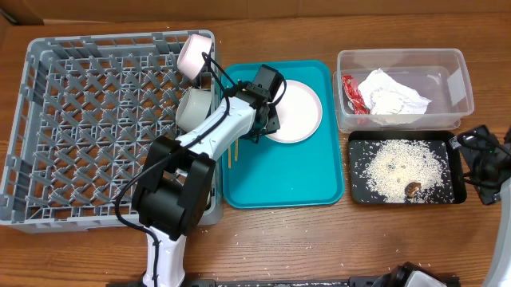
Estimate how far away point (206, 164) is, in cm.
49.6
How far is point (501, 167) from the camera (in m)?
0.529
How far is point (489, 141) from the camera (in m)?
0.662
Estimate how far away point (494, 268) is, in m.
0.441
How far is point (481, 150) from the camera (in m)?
0.664
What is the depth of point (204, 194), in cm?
51.4
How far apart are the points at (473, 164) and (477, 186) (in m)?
0.046
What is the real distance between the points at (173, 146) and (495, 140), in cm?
57.0
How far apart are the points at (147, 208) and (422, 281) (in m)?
0.477
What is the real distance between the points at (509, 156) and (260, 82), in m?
0.434
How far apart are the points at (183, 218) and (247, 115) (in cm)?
21.2
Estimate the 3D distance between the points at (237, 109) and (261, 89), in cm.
12.3
